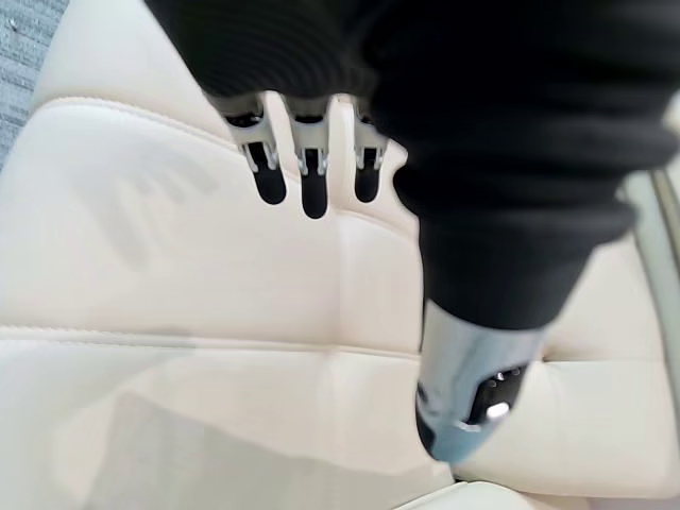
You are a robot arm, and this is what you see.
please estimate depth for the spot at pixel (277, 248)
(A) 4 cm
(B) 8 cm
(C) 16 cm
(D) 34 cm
(D) 34 cm
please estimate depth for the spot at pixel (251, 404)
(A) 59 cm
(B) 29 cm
(B) 29 cm
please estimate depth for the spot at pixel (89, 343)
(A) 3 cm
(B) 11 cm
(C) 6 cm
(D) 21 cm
(D) 21 cm
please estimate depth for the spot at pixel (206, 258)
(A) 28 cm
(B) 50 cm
(A) 28 cm
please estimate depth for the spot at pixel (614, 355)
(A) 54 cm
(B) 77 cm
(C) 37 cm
(A) 54 cm
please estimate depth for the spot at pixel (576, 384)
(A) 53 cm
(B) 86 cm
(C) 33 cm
(A) 53 cm
